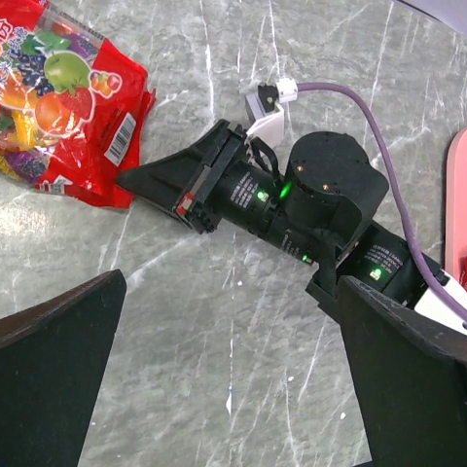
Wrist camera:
At which pixel can you see the red candy bag, and how far away, in cm?
x=31, y=97, 30 cm
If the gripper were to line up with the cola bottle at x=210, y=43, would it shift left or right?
not in this picture
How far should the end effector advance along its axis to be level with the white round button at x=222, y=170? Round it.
white round button not visible
